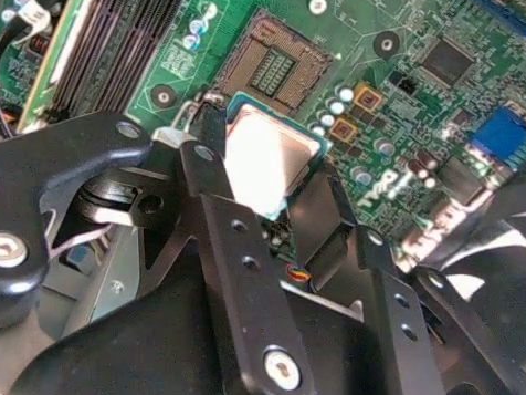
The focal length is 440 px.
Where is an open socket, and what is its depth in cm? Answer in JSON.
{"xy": [274, 61], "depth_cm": 20.2}
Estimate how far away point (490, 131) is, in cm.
21.3
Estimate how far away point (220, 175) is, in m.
0.106
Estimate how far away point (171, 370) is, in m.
0.062
